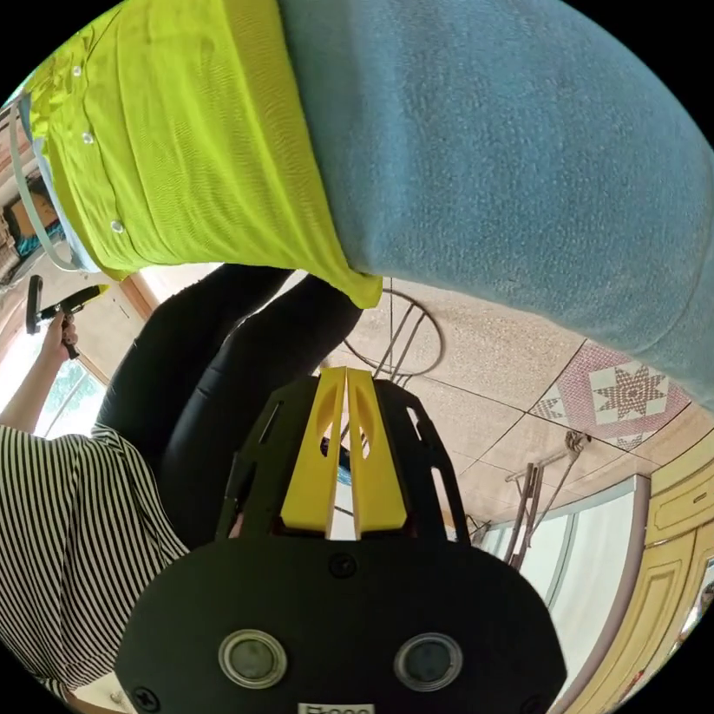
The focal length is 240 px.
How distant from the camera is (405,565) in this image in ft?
0.134

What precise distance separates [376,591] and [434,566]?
1.4cm

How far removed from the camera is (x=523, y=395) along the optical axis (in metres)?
0.755

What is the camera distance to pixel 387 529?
0.183 feet

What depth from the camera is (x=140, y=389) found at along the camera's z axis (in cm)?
26.9

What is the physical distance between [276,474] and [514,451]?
50.97 inches

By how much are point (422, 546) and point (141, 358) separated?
1.386 feet

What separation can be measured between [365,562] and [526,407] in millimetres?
989

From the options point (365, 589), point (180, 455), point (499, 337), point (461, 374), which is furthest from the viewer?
point (461, 374)

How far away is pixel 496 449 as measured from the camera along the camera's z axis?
1.047 meters

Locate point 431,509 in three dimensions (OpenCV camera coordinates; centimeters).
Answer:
(2.2, 4.3, 5.9)

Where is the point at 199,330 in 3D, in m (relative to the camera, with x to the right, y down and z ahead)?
(-0.261, -0.049, 0.350)

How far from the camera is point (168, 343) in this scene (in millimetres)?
309

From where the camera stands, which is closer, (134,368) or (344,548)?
(344,548)

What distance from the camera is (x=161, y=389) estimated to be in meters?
0.292

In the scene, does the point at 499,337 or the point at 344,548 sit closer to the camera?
the point at 344,548

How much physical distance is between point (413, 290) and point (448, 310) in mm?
120

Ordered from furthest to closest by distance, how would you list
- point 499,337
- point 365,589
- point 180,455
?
point 499,337 > point 180,455 > point 365,589

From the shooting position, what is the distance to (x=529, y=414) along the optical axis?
0.796 m

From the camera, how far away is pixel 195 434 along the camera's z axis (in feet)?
0.806

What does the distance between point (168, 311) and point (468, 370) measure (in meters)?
0.858

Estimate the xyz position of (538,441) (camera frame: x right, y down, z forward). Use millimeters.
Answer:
(812, 352, 867)

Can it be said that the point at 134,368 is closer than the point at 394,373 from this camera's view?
Yes
